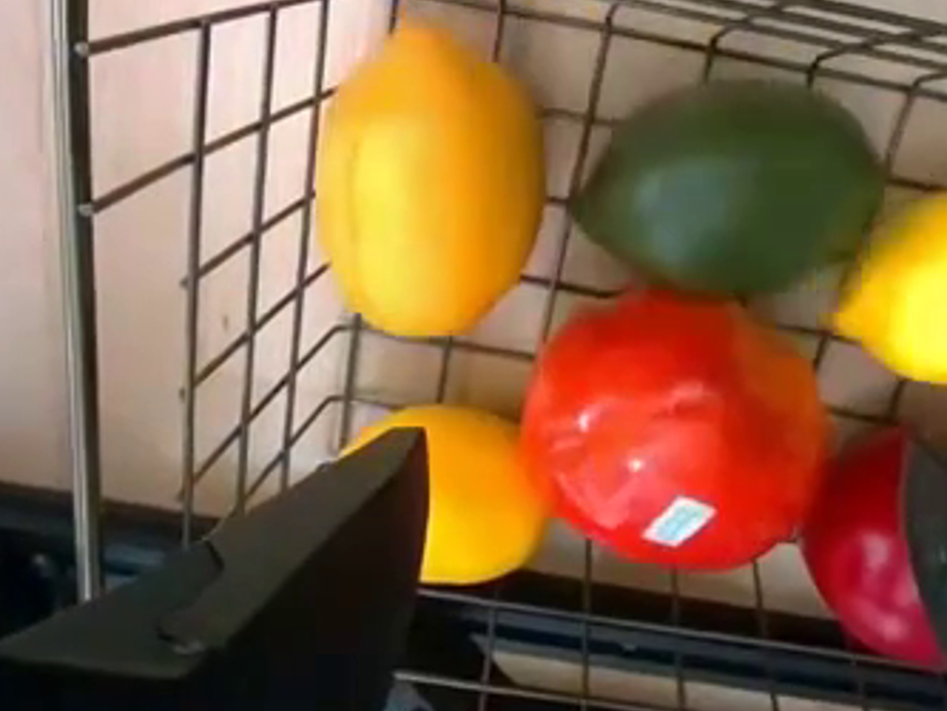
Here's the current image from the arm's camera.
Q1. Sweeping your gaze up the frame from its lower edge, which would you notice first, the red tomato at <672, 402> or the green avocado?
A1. the red tomato

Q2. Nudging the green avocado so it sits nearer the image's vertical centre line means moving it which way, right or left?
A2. left

